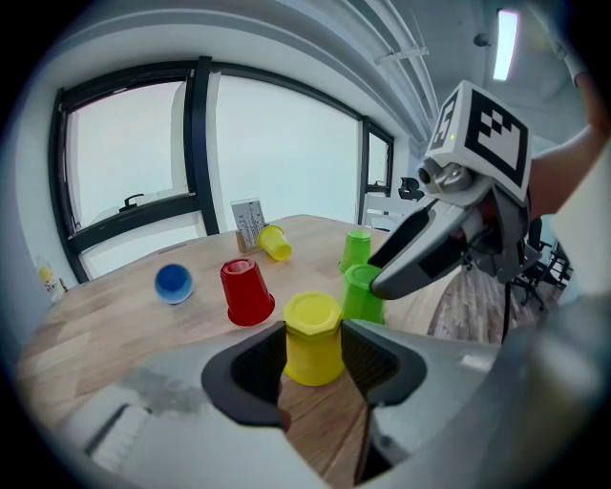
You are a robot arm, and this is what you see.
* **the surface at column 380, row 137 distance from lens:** 162.5 cm
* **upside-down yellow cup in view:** Y
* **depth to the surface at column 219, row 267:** 31.1 cm
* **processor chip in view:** N
